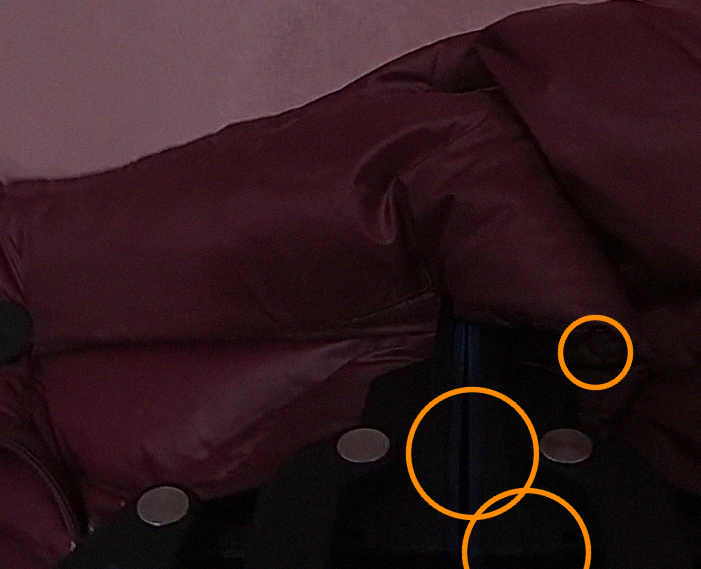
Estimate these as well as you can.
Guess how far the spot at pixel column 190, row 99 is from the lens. 18.3 cm from the camera.
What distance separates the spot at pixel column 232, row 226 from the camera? It's 13.1 cm away.
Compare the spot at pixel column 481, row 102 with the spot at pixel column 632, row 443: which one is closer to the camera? Should be the spot at pixel column 632, row 443.
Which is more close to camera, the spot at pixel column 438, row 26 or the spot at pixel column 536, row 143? The spot at pixel column 536, row 143, by the look of it.
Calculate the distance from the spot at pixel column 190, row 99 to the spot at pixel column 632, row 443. Estimated: 15.3 cm.
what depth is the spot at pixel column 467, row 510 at Approximately 7.8 cm.
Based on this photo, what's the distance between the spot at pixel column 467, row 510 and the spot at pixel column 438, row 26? It's about 11.1 cm.
